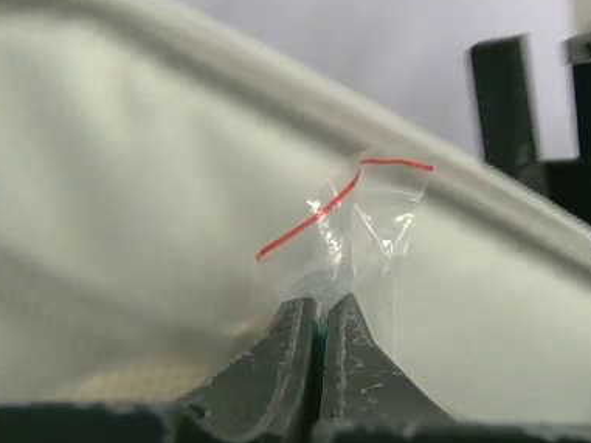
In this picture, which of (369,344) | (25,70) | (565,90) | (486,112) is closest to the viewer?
(369,344)

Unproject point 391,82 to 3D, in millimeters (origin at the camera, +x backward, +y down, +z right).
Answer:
(-614, -141, 99)

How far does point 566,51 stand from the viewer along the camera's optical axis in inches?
8.50

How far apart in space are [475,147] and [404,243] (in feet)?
1.744

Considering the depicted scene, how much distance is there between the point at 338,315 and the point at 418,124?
1.800 ft

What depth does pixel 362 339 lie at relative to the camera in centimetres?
10.6

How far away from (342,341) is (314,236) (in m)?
0.042

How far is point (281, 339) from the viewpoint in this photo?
4.21 inches

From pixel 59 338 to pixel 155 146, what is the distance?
2.40 inches

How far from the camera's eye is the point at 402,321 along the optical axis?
0.169 m

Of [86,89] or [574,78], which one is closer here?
[86,89]

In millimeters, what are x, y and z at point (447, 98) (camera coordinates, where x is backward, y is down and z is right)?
(-626, -129, 160)

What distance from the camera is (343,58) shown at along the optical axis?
598 mm

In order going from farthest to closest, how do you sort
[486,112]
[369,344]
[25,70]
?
[486,112], [25,70], [369,344]

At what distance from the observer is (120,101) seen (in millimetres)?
162

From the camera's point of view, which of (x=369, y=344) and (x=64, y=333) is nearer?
(x=369, y=344)

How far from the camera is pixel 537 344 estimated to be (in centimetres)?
17.1

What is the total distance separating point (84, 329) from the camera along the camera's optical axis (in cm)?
17.3

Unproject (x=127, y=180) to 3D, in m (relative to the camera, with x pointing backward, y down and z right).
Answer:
(-0.165, -0.011, -0.044)

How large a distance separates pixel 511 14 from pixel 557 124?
0.140 meters

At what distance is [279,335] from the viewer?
11.0cm

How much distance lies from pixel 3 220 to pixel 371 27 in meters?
0.477

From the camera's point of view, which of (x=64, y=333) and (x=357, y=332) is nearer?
(x=357, y=332)
